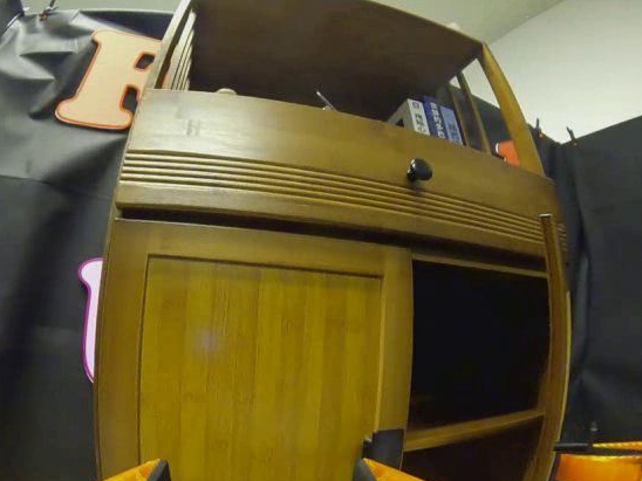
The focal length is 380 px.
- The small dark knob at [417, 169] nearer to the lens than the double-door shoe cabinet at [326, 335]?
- no
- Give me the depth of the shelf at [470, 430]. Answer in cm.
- 37cm or so.
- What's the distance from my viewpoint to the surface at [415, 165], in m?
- I'd say 0.37m.
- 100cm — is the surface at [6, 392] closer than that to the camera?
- yes
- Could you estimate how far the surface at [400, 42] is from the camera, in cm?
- Approximately 70cm.
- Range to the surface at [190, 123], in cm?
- About 33cm from the camera.
